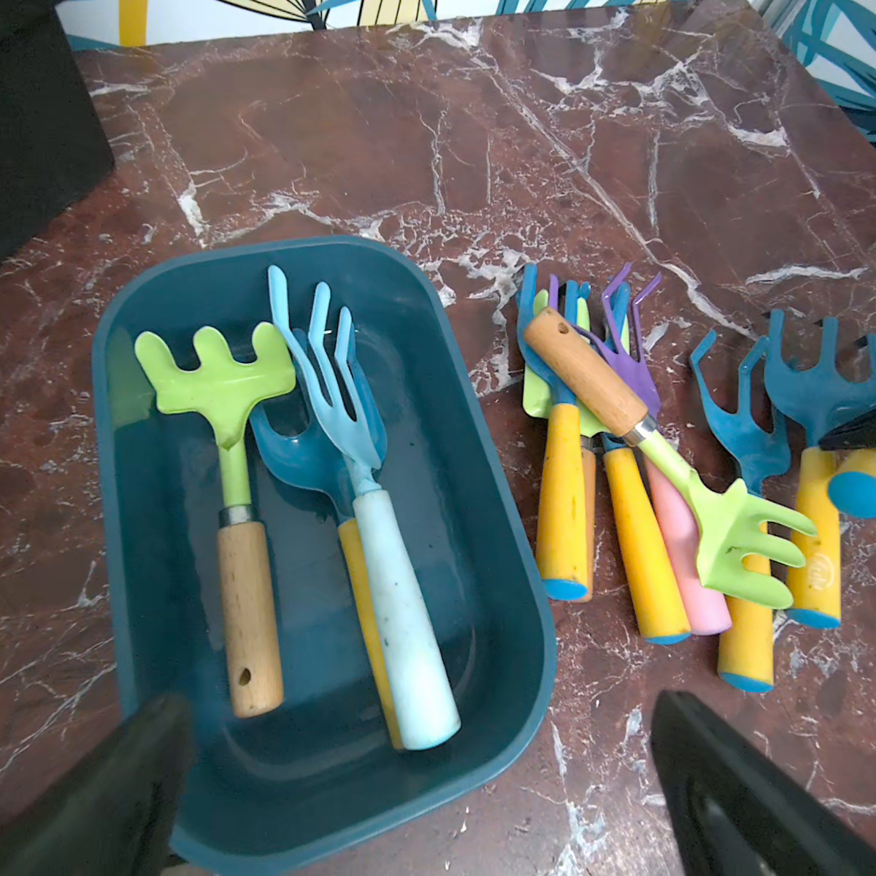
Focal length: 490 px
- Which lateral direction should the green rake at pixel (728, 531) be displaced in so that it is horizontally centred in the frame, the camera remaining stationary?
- Left.
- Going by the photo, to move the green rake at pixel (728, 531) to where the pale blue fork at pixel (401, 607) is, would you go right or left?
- Left.
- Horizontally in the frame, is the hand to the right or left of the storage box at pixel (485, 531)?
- Left.
